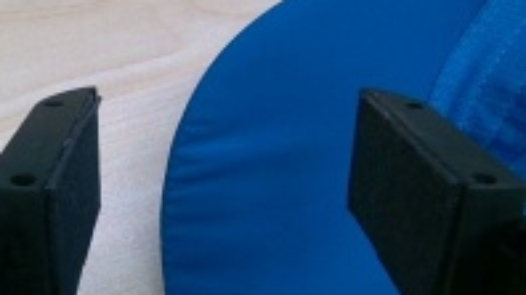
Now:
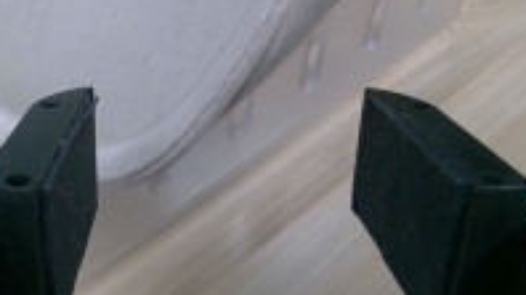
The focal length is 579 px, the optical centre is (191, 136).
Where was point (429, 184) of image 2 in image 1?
on the gripper
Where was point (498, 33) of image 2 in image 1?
out of view
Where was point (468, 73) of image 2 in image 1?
out of view
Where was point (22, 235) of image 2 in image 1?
on the gripper
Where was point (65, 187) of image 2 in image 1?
on the gripper
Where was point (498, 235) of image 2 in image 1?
on the gripper
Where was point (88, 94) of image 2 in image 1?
on the gripper
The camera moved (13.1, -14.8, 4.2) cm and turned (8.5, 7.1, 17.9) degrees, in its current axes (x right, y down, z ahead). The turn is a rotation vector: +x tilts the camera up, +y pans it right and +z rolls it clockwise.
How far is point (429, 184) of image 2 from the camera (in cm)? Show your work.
Match in image 1: it moves with the camera, so can't triangulate
Depth ≈ 8.2 cm
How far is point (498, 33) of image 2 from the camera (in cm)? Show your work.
Match in image 1: out of view, so can't triangulate
Depth ≈ 29.8 cm
